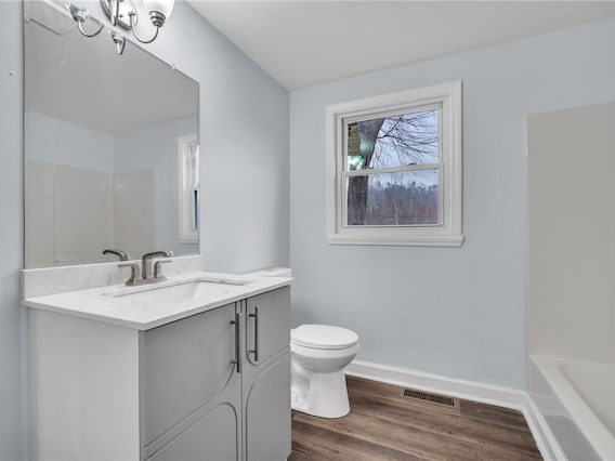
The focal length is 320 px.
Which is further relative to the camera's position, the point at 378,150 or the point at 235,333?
the point at 378,150

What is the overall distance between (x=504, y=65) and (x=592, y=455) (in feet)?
6.80

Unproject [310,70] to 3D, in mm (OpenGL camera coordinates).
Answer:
(16, 1195, -2374)

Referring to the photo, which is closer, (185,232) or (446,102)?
(185,232)

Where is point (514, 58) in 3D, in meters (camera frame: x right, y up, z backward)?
(1.30, 1.08, -2.05)

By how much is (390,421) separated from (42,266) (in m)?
1.88

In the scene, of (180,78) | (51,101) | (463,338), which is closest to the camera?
(51,101)

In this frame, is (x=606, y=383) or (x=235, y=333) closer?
(x=235, y=333)

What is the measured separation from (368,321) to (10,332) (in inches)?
81.1

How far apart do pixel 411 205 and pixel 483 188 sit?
1.52 feet

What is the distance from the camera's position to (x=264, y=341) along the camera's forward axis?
126cm

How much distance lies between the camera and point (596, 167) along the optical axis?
5.88 feet

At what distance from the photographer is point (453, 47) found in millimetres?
2108

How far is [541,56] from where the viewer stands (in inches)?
78.2

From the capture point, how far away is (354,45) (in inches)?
82.0

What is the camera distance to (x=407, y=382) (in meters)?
2.29

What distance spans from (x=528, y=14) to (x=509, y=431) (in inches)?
91.0

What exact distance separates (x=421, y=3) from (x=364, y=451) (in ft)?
7.68

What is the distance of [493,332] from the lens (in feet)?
6.93

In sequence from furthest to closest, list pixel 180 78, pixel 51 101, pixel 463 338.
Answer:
pixel 463 338 > pixel 180 78 > pixel 51 101

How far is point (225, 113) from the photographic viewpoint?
1928mm

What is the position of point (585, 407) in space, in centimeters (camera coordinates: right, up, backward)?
(117, -75, -139)

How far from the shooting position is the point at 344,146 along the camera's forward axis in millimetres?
2594
